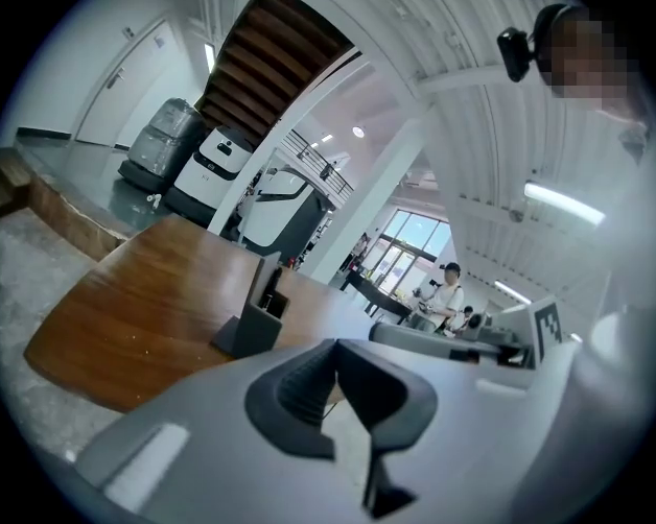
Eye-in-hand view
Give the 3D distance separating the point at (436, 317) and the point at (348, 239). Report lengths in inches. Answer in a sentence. The vector from the point at (436, 317) to the point at (348, 239) has a length of 58.4 in.
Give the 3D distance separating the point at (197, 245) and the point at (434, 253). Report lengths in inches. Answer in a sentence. The vector from the point at (197, 245) to the point at (434, 253) has a length of 281.3 in.
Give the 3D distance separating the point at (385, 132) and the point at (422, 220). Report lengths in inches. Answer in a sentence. The vector from the point at (385, 132) to the point at (422, 220) has a length of 162.5 in.
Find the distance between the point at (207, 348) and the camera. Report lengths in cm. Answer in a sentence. The estimated depth of the point at (207, 348) from the camera is 17.8 cm.
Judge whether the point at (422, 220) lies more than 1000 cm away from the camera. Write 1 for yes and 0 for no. 0
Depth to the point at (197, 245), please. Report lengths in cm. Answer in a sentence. From where the picture was taken, the point at (197, 245) is about 37.9 cm away.
